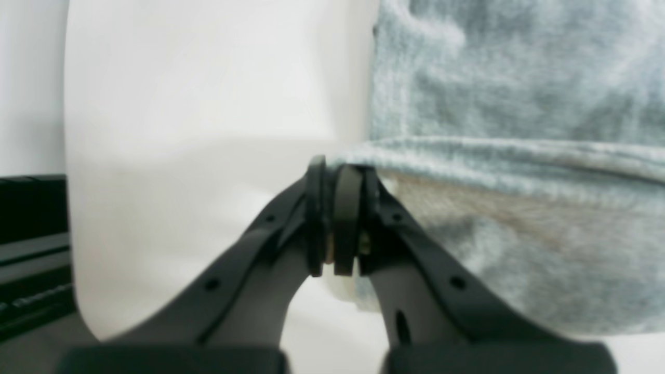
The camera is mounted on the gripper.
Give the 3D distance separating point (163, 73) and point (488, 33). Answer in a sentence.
I'd say 0.259 meters.

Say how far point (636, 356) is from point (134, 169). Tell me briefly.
Roughly 0.390 meters in a straight line.

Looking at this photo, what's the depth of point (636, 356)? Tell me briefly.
0.145 meters from the camera.

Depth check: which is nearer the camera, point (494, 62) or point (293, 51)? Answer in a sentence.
Point (494, 62) is nearer the lens.

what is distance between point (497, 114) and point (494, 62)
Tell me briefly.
Roughly 0.030 meters in a straight line.

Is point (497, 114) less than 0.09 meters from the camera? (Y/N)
N

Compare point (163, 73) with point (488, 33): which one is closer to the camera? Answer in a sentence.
Point (488, 33) is closer to the camera.

